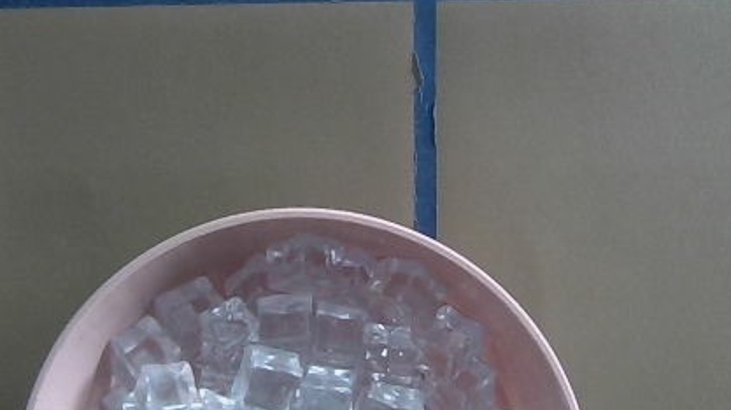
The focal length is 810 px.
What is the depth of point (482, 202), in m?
0.378
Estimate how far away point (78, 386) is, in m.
0.311
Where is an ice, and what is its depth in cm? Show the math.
Location: (270, 372)
Edge pixels: (239, 371), (293, 391)
Apparent size = √((293 - 239)² + (391 - 371)²) = 58 px
Physical size ≈ 2.3 cm
Depth = focal length · physical size / apparent size = 810 · 2.3 / 58 = 32.1 cm
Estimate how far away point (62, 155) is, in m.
0.382
